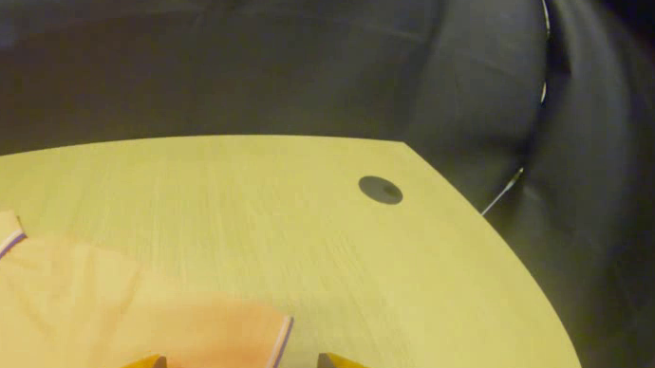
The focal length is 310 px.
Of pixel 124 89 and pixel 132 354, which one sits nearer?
pixel 132 354

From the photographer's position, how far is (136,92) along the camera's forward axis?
0.30m

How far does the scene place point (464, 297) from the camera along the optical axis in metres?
0.21

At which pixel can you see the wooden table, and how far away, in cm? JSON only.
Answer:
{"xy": [299, 242], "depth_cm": 22.2}

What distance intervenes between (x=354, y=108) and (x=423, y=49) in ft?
0.53

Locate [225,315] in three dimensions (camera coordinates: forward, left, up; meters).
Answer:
(0.154, 0.057, -0.087)

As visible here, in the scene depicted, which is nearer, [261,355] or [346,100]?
[261,355]

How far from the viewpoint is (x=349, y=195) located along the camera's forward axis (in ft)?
0.97

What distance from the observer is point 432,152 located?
51.3cm

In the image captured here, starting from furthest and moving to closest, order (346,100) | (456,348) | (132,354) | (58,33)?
(346,100) > (58,33) > (456,348) > (132,354)

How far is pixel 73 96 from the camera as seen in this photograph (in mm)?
261

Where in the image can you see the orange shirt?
[33,327]

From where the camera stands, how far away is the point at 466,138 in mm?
500

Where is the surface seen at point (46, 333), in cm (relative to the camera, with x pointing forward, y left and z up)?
(9.7, 15.7, -9.4)

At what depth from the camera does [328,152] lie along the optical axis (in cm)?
37.6

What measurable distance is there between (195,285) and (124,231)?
0.08 metres

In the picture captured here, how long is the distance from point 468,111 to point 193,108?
0.43m

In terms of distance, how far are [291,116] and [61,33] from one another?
33.0cm

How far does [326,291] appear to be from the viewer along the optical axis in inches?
7.39
